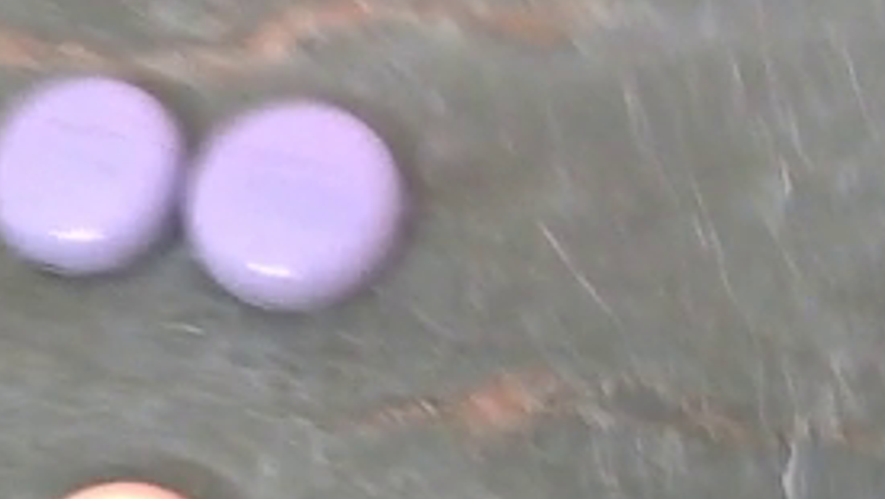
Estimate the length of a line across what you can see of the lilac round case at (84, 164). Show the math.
Physical size: about 4.8 cm
Endpoints: (50, 270), (113, 80)
Apparent size = sqrt((113 - 50)^2 + (270 - 80)^2) = 200 px
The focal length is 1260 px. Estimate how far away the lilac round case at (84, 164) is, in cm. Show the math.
Distance from the camera = focal length * physical size / apparent size = 1260 * 4.8 / 200 = 30.2 cm
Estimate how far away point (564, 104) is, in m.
0.298
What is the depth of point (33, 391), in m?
0.294
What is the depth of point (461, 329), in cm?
28.1
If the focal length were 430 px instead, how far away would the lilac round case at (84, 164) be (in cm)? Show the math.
Distance from the camera = focal length * physical size / apparent size = 430 * 4.8 / 200 = 10.3 cm
